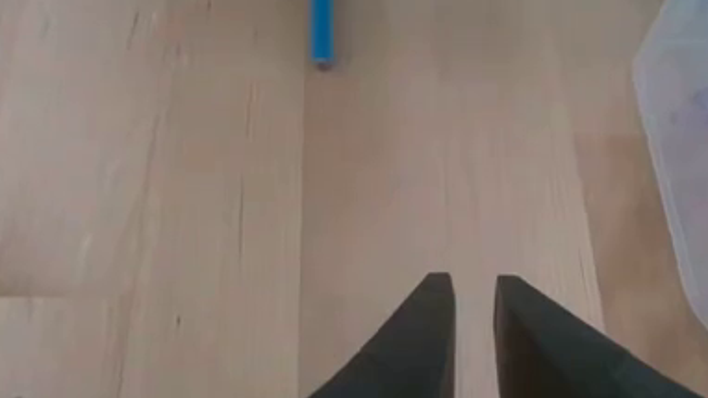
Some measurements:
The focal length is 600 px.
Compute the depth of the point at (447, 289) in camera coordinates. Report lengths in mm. Approximately 96 mm.
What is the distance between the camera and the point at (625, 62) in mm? Estimated at 223 mm.
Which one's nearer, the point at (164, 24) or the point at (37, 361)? I'd say the point at (37, 361).
